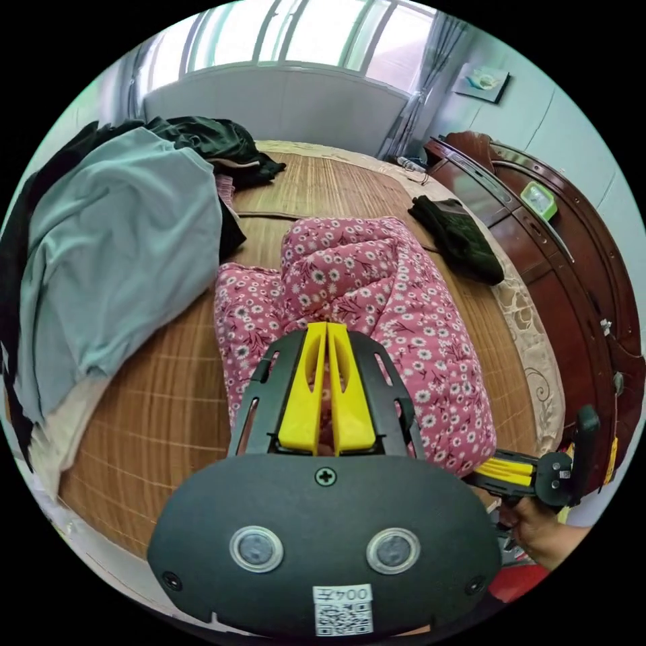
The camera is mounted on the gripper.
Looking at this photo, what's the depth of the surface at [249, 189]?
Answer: 44.5 cm
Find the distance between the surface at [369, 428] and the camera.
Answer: 6.5 cm
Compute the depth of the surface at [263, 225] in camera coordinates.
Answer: 38.3 cm
